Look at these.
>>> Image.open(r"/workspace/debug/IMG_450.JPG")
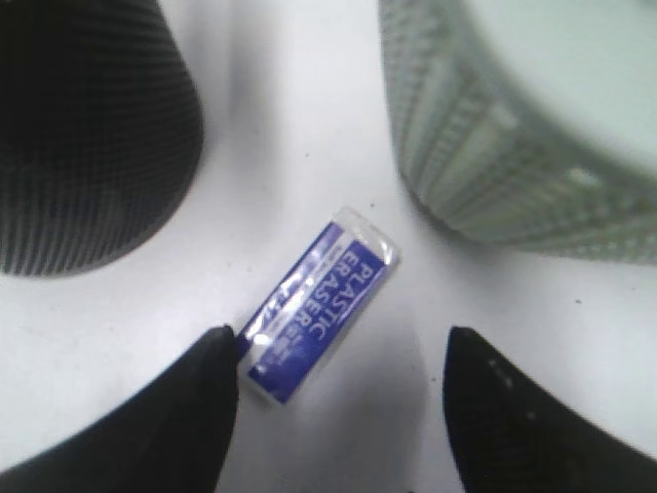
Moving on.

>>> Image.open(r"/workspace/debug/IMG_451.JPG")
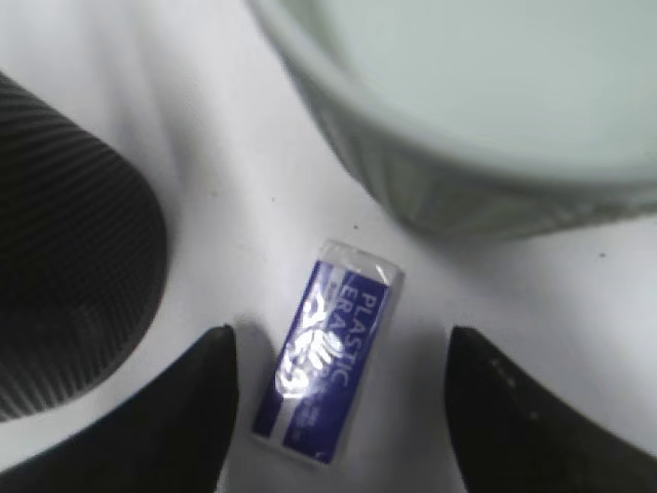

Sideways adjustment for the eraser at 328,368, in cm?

left: 0.2

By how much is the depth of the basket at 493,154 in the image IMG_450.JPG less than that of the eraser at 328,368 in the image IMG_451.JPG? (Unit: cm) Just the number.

5.9

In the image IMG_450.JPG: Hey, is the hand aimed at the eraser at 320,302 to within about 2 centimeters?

Yes

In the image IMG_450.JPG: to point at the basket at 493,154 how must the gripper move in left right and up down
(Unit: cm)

right: 1.9, then up: 5.8

